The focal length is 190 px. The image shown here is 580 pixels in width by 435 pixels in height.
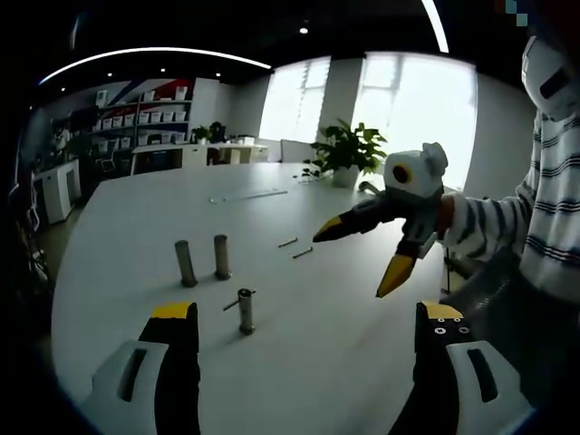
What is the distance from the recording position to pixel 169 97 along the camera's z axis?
3.21 metres

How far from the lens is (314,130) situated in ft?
10.42

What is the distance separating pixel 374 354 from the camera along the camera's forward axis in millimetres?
175

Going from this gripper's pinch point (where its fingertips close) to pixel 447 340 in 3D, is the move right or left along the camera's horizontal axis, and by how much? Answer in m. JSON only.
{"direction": "right", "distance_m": 0.060}

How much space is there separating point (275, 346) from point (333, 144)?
3.154 feet

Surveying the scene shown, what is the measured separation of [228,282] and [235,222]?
19.7 centimetres

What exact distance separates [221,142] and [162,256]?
3687 millimetres

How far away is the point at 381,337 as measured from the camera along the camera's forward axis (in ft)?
0.66

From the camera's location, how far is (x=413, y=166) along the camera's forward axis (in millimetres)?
193

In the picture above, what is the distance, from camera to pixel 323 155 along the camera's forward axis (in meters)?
0.95

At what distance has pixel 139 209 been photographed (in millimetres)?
378

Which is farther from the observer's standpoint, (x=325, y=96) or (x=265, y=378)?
(x=325, y=96)

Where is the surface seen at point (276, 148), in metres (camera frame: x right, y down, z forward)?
(-0.573, -1.564, 3.848)

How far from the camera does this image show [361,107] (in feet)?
8.09

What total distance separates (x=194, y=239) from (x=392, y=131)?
2.73 m

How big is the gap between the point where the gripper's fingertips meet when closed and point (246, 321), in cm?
9.7

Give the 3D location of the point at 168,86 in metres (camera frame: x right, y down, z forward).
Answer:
(-3.478, -3.468, 3.055)

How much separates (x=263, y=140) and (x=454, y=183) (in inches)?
152.60

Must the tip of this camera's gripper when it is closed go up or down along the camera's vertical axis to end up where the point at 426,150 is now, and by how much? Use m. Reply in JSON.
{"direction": "up", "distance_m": 0.149}

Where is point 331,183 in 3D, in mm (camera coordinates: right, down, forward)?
(145, -204, 1003)

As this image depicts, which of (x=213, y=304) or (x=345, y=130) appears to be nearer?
(x=213, y=304)

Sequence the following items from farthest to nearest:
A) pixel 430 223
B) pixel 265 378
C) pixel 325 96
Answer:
pixel 325 96
pixel 430 223
pixel 265 378

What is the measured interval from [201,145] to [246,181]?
231.1 cm

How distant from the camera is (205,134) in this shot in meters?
2.72

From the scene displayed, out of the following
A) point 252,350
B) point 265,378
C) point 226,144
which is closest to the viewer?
point 265,378

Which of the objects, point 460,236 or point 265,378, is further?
point 460,236

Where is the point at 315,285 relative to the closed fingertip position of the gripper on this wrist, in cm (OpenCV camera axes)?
(1.5, 3.8, 16.6)
